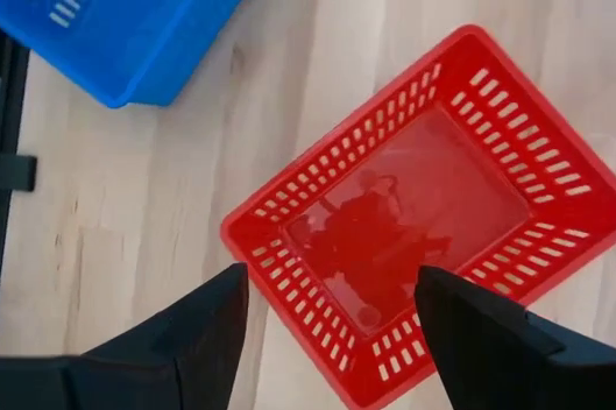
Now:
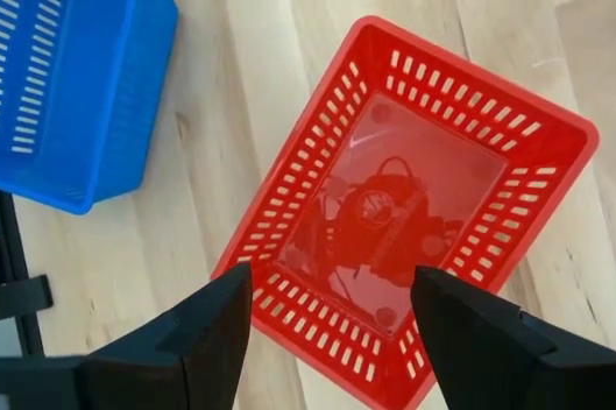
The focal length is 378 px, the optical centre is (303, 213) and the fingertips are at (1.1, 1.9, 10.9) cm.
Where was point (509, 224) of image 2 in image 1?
[523, 269]
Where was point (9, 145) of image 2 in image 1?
[49, 9]
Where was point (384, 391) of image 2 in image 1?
[353, 384]
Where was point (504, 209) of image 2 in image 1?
[520, 254]
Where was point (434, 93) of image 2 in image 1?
[498, 124]
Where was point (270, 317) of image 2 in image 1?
[268, 277]
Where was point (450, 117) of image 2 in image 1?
[500, 152]
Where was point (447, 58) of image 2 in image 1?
[533, 95]
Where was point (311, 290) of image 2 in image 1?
[306, 267]
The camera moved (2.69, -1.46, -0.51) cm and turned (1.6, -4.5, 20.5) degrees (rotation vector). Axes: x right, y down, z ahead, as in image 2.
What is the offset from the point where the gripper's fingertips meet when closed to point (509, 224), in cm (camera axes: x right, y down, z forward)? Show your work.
Match in image 1: (523, 269)
Lens distortion: small
Without the rotation = (523, 269) rotated by (-1.6, 4.5, -20.5) degrees = (573, 192)
Disparity in x = 573 - 509 = 64 px
Pixels from centre = 573 - 303 = 270 px
Depth = (focal length × move right - pixels from centre × move ahead) / disparity = (378 × 2.69 - 270 × (-0.51)) / 64 = (1016.82 - (-137.7)) / 64 = 1154.52 / 64 = 18.0 cm
Right of the camera = (x - centre x) × depth / focal length = (509 - 303) × 18.0 / 378 = 9.8 cm
Down from the camera = (y - centre y) × depth / focal length = (224 - 213) × 18.0 / 378 = 0.5 cm
Offset = (right, down, depth) - fingertips = (9.8, 0.5, 18.0) - (1.1, 1.9, 10.9) = (8.7, -1.4, 7.1) cm
Between the fingers? no
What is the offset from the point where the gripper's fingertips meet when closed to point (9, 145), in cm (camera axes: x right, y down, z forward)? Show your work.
Match in image 1: (49, 9)
Lens distortion: small
Without the rotation = (49, 9) rotated by (-1.6, 4.5, -20.5) degrees = (43, 122)
Disparity in x = 43 - 9 = 34 px
Pixels from centre = 43 - 303 = -260 px
Depth = (focal length × move right - pixels from centre × move ahead) / disparity = (378 × 2.69 - (-260) × (-0.51)) / 34 = (1016.82 - 132.6) / 34 = 884.22 / 34 = 26.0 cm
Right of the camera ≈ -20.4 cm
Down from the camera ≈ -4.8 cm
Offset = (right, down, depth) - fingertips = (-20.4, -4.8, 26.0) - (1.1, 1.9, 10.9) = (-21.5, -6.7, 15.1) cm
Between the fingers? no
